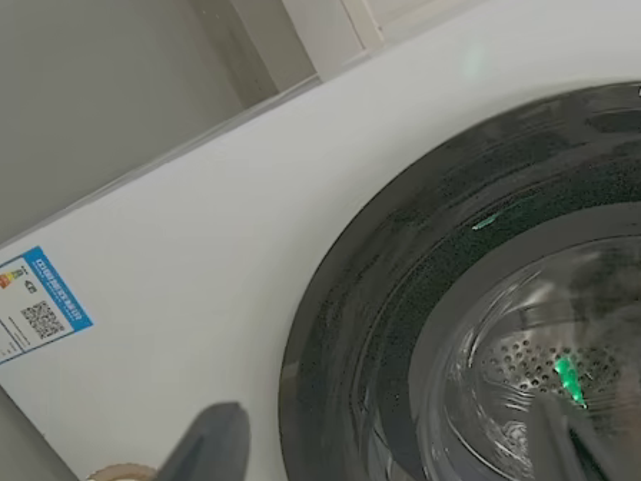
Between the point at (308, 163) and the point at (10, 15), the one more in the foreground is the point at (308, 163).
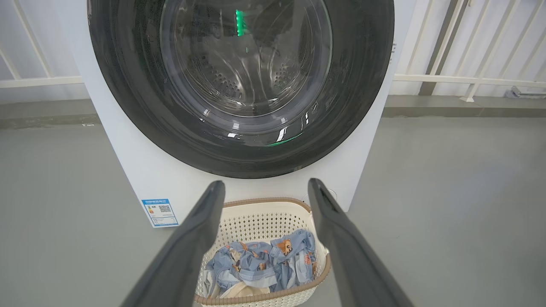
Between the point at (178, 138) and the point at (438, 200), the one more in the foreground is the point at (178, 138).
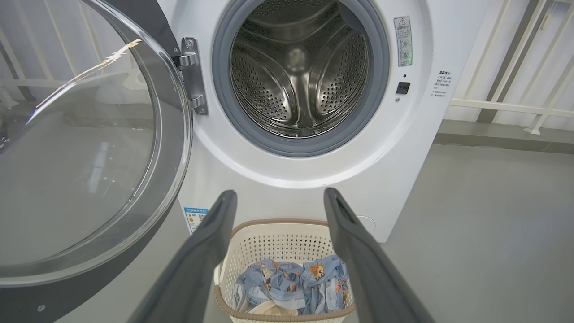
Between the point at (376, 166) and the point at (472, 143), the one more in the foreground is the point at (376, 166).
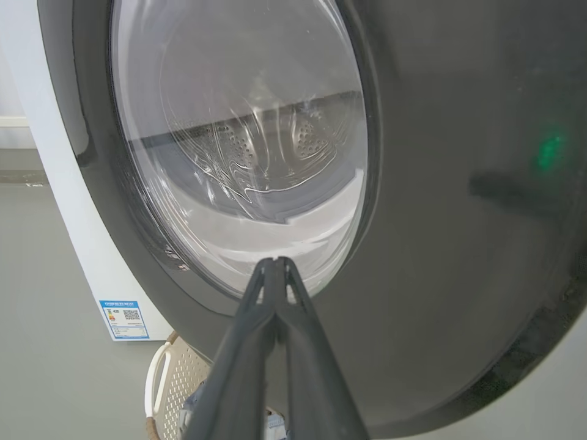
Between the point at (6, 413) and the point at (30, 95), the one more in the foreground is the point at (30, 95).
